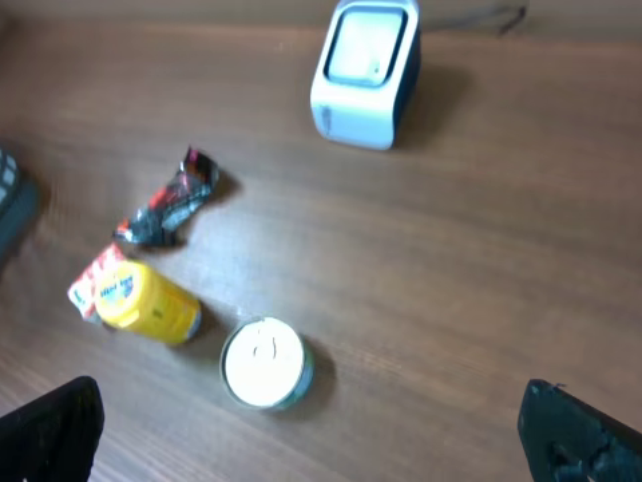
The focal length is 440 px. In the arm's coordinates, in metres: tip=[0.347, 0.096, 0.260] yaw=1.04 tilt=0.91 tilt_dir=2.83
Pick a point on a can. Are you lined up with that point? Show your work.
Can: at (266, 359)
Where the gripper would land if lowered vertically: (406, 435)
Gap right in the image ≈ -0.107 m
Gap up in the image ≈ 0.056 m
Image right, in the arm's axes = (cos(yaw), sin(yaw)) = (cos(1.04), sin(1.04)) = (0.506, 0.862)
Image up, in the arm's axes = (-sin(yaw), cos(yaw)) = (-0.862, 0.506)
Move = gap right * image right + gap up * image up = -0.107 * (0.506, 0.862) + 0.056 * (-0.862, 0.506) = (-0.102, -0.064) m
Target = tip + move = (0.347, 0.096) + (-0.102, -0.064) = (0.245, 0.032) m
Length of the move = sqrt((-0.102)^2 + (-0.064)^2) = 0.120 m
Lined up (within 0.02 m)? 0.120 >= 0.02, so no
